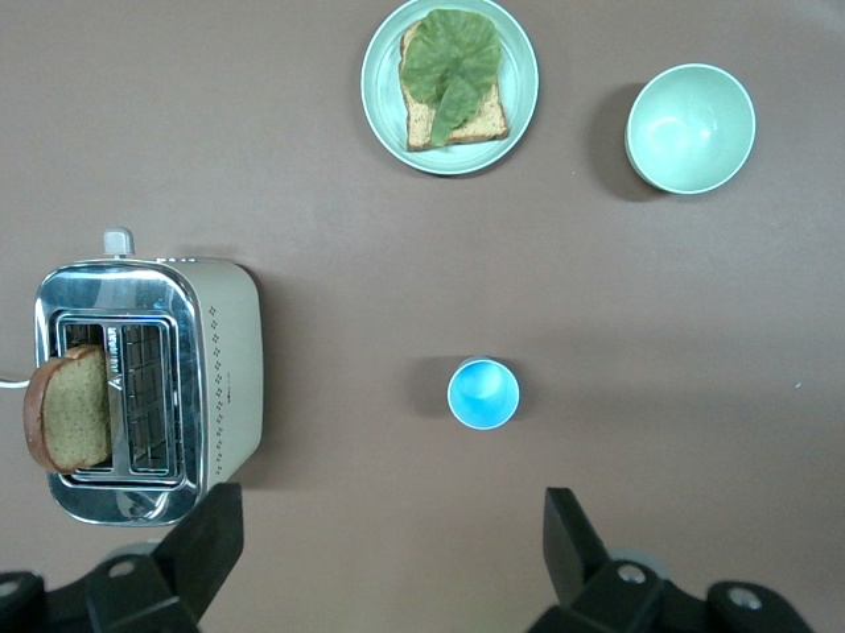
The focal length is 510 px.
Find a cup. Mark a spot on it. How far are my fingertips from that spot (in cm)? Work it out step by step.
Where the fingertips would meet: pixel (394, 515), depth ~ 16.4 cm
Cup: pixel (482, 394), depth ~ 62.1 cm
Forward = object depth - fingertip depth = 62.1 - 16.4 = 45.7 cm
Right of the fingertips ~ 7.8 cm
Down from the fingertips ~ 2.6 cm
Distance = sqrt(forward**2 + right**2 + down**2) = sqrt(45.7**2 + 7.8**2 + 2.6**2) = 46.4 cm
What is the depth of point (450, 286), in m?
0.623
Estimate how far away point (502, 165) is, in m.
0.604
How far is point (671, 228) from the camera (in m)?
0.608
